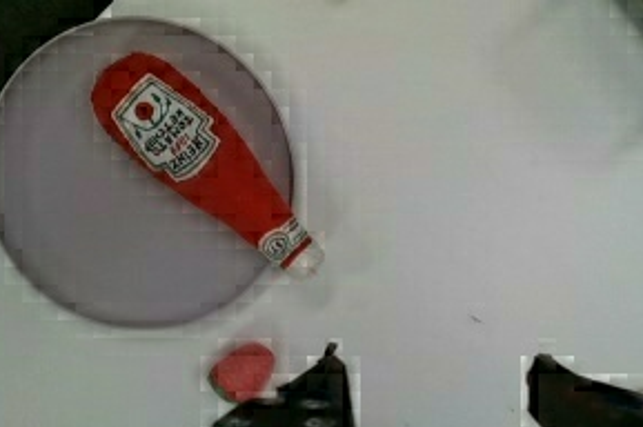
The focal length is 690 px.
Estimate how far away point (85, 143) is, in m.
0.499
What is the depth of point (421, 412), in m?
0.537
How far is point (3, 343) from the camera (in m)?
0.520
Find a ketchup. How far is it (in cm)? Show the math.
Pixel: (154, 114)
Endpoints: (109, 66), (315, 272)
Apparent size = √((315 − 109)² + (272 − 66)²) = 291 px
True size ≈ 20.8 cm
Distance from the camera = focal length × true size ÷ apparent size = 690 × 20.8 ÷ 291 = 49.3 cm
